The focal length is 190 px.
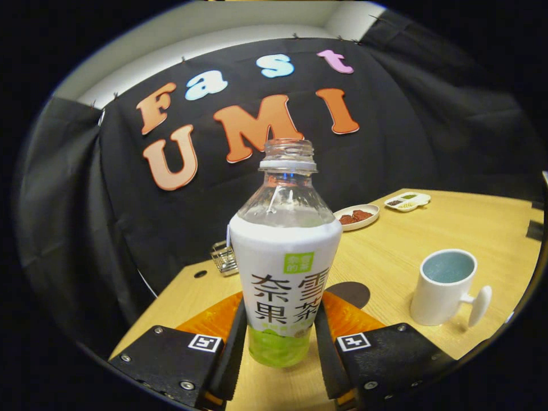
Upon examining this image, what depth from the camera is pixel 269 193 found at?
0.298ft

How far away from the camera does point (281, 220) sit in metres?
0.081

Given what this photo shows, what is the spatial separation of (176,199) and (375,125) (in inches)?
41.91

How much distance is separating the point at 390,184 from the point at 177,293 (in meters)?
1.058

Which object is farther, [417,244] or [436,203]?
[436,203]

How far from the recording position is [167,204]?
769mm

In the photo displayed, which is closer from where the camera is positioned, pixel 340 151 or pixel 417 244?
pixel 417 244

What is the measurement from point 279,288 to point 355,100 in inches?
41.47

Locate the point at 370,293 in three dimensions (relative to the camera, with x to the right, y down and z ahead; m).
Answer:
(0.168, 0.176, 0.261)

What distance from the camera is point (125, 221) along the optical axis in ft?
2.443

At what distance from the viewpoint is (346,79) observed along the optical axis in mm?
753

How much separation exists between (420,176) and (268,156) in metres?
1.132

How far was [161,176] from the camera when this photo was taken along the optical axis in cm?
75.5

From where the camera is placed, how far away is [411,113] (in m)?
0.779

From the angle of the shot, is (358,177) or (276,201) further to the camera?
(358,177)

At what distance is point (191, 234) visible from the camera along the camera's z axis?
0.792m

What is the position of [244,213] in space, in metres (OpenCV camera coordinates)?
(-0.015, 0.004, 0.091)
